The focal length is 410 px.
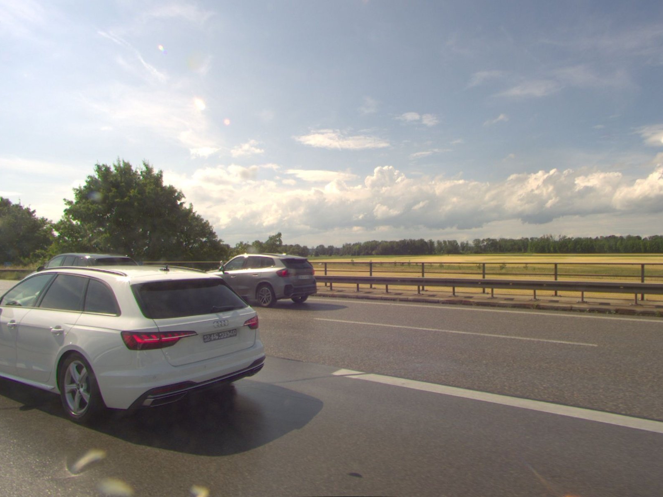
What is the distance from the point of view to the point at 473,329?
8331 millimetres

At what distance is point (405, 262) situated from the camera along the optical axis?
16331mm

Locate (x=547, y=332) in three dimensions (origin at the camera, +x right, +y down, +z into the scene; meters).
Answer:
(4.35, 1.63, 7.98)

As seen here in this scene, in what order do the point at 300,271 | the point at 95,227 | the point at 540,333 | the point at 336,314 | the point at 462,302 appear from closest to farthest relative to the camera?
the point at 540,333
the point at 336,314
the point at 300,271
the point at 462,302
the point at 95,227

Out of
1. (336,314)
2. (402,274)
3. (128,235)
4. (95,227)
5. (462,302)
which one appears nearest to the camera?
(336,314)

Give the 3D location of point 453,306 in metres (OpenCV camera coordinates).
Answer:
(3.75, 1.73, 12.34)

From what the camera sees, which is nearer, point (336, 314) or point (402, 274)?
point (336, 314)

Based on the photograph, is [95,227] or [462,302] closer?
[462,302]

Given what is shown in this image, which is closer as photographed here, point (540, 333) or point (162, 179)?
point (540, 333)

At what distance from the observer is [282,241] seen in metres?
34.9

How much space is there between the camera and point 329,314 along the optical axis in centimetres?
1079

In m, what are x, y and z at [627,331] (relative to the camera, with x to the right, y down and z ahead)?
(6.04, 1.63, 8.04)

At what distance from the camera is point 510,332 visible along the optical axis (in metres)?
8.03

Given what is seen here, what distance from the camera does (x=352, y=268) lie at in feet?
58.3

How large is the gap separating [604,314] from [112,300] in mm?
11508

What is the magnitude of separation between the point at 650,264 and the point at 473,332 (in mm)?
7766

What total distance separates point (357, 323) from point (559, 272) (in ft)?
26.2

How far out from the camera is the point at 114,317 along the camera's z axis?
12.5 feet

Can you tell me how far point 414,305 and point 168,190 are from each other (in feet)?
85.9

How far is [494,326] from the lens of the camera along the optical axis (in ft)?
28.7

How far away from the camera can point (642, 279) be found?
11864 mm

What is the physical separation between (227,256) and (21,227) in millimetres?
27721

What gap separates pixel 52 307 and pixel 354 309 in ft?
26.9
